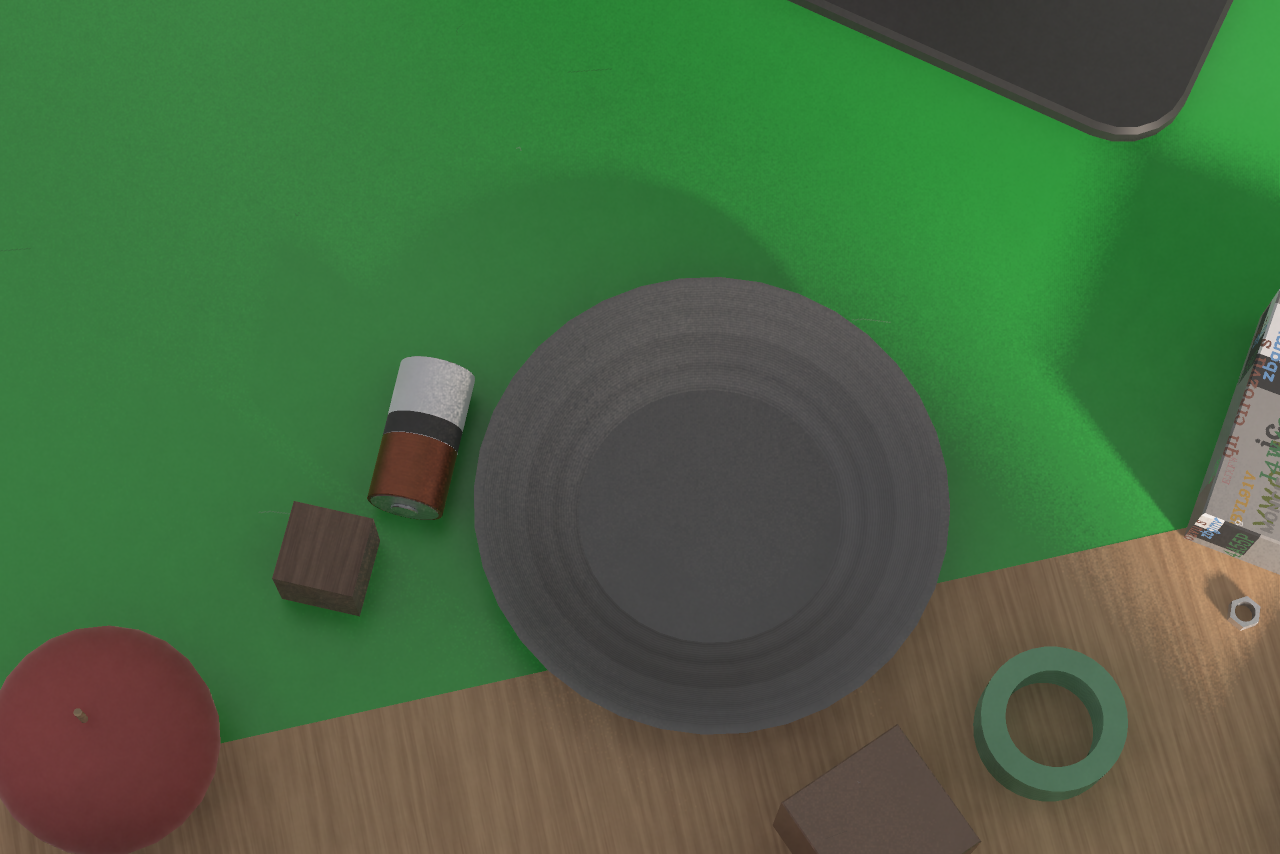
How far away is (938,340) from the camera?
0.90 m

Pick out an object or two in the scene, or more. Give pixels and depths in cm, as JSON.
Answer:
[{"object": "battery", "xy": [421, 438], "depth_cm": 86.3}, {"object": "block", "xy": [326, 558], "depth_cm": 84.8}]

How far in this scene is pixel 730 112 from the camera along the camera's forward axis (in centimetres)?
92.9

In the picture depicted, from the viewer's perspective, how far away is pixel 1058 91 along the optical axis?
923 mm

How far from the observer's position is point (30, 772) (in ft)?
2.60

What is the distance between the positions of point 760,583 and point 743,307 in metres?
0.10

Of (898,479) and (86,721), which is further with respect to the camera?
(898,479)

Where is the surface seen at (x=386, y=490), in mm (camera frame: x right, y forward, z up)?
(-84, 858, -21)

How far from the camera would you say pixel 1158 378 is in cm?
90.0

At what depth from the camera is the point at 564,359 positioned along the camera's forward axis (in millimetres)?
879

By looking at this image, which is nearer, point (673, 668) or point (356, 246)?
point (673, 668)

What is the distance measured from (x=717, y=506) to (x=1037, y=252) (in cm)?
14.9

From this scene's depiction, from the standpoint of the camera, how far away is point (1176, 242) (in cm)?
91.6

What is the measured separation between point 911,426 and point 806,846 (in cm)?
15.0

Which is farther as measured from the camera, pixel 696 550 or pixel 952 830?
pixel 696 550

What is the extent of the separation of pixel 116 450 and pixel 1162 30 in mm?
399

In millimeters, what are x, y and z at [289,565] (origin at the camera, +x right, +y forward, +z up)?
(-115, 847, -45)

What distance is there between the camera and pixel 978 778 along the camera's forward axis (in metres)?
0.86
